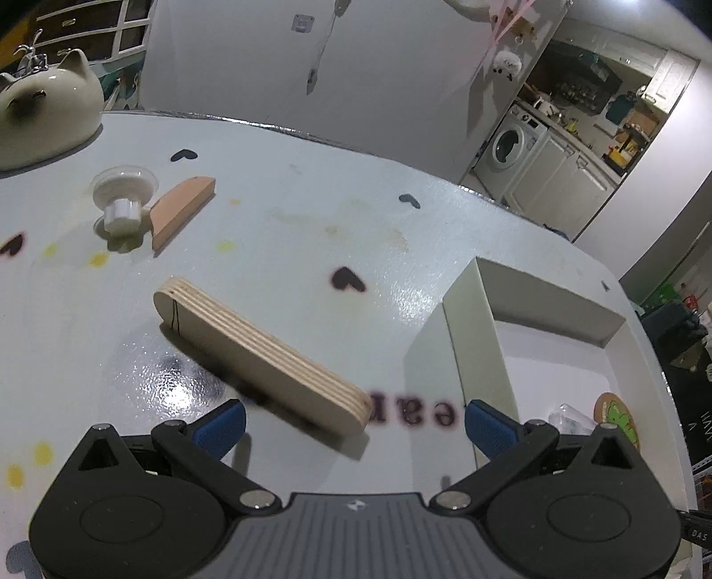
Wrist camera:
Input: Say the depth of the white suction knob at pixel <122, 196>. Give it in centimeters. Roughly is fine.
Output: 18 cm.
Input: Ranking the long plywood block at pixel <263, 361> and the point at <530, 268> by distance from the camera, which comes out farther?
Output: The point at <530, 268>, it's more distant.
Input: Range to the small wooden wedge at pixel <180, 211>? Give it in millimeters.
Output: 216 mm or so.
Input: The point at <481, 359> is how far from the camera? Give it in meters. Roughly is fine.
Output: 0.21 m from the camera.
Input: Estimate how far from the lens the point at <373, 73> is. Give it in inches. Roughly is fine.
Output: It's roughly 30 in from the lens.
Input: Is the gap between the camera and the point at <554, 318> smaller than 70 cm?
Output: Yes.
